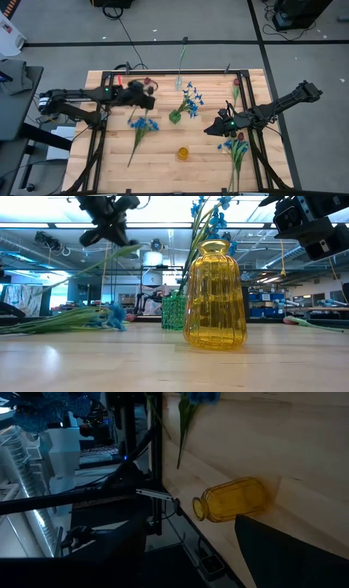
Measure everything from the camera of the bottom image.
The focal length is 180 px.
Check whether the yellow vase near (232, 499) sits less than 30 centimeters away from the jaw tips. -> Yes.
